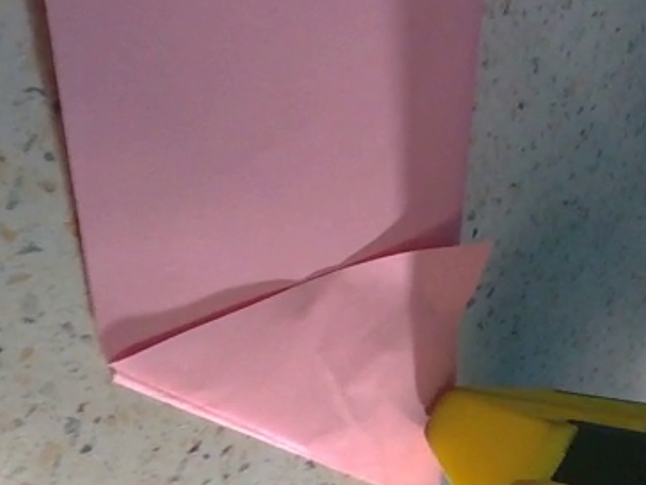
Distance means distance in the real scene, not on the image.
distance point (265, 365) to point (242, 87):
6.0 cm.
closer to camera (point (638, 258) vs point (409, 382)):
Point (409, 382).
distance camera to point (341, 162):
14.9 cm.
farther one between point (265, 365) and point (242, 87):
Point (265, 365).
